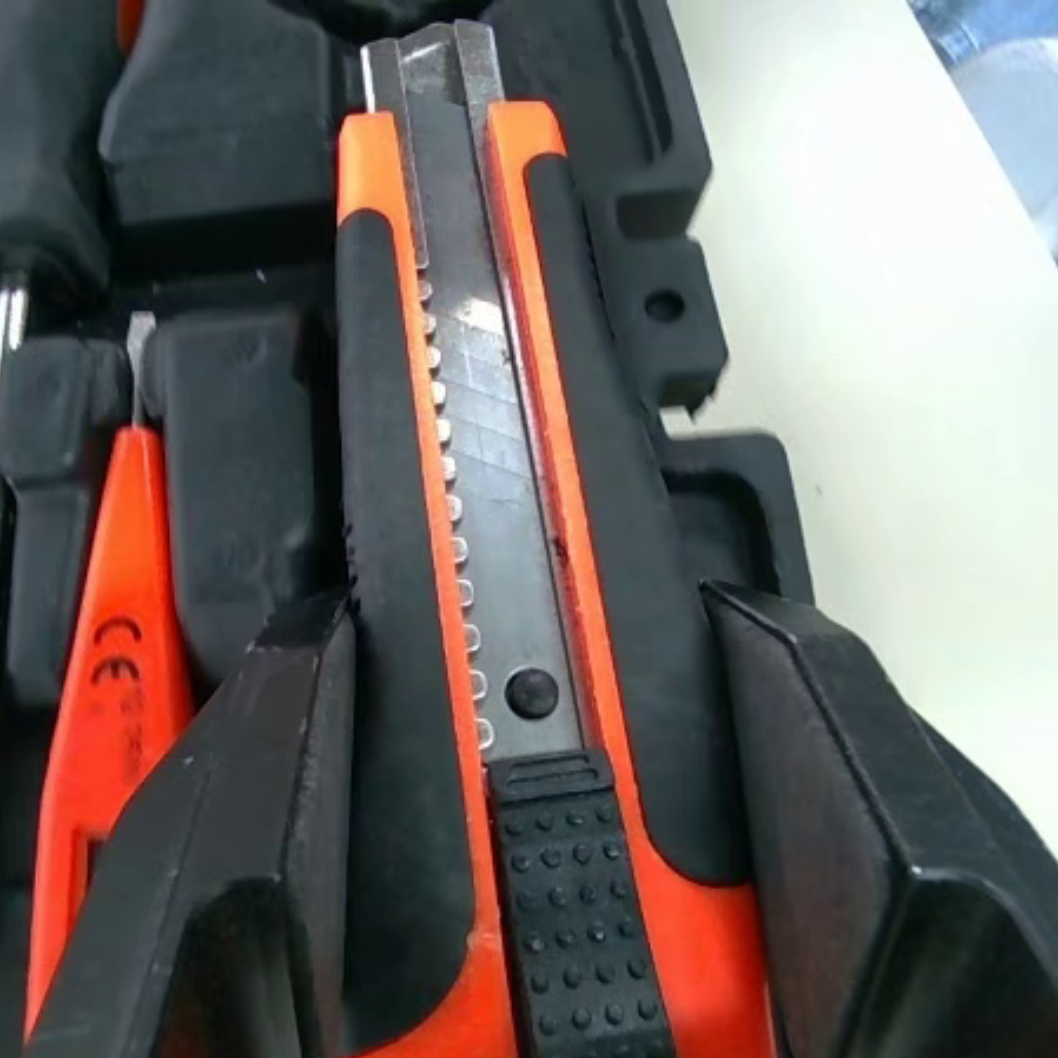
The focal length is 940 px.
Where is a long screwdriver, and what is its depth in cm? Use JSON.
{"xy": [128, 701], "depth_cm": 10.7}
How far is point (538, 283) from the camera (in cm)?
10.1
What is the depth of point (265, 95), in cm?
13.6
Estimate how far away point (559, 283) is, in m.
0.10
